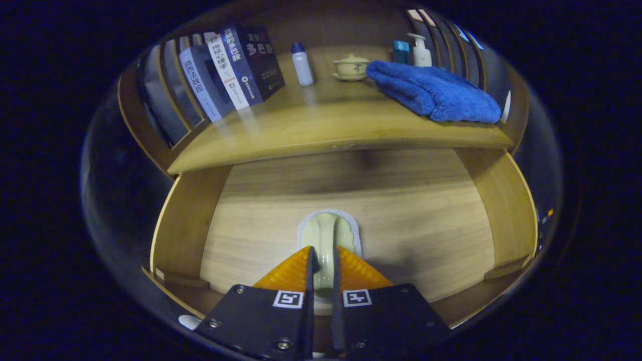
in the picture how much farther away the spot at pixel (453, 217) is than the blue towel at (436, 93)
(in centimeters)
=> 7.9 centimeters
What's the camera depth reading for the lidded green teacup at (351, 66) (centimeters)?
=> 23.2 centimeters
Compare the wooden drawer at (190, 220) with the countertop at (321, 130): which one is closer to the camera?
=> the countertop
From the camera, how far is the spot at pixel (343, 139) (centimeters)?
=> 14.4 centimeters
